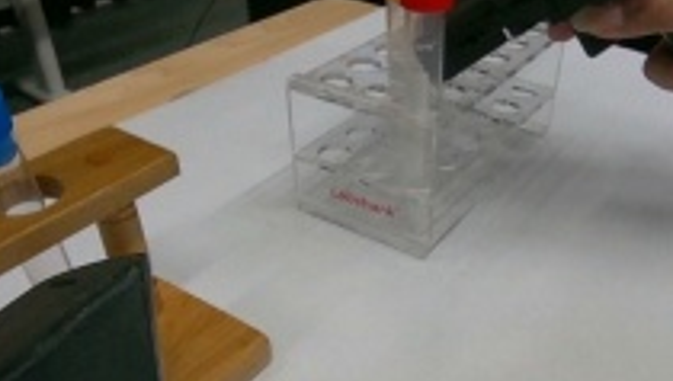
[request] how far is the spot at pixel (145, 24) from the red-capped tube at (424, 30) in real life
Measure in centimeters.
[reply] 218.3
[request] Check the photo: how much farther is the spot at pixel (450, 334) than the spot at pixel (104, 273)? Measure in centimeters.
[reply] 20.6
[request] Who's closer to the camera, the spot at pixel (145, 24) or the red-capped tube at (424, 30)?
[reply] red-capped tube at (424, 30)
